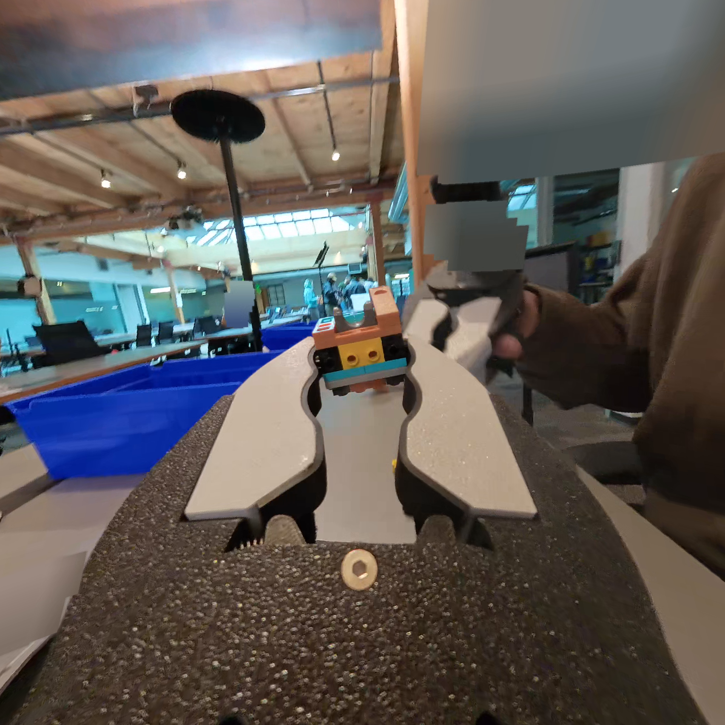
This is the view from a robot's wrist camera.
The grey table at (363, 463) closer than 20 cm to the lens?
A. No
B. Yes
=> A
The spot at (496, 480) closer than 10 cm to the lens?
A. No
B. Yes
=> B
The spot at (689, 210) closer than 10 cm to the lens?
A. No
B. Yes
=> A
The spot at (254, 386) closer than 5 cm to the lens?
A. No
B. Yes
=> A
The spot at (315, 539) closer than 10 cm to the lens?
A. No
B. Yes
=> A
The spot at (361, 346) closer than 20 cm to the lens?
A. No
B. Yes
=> B
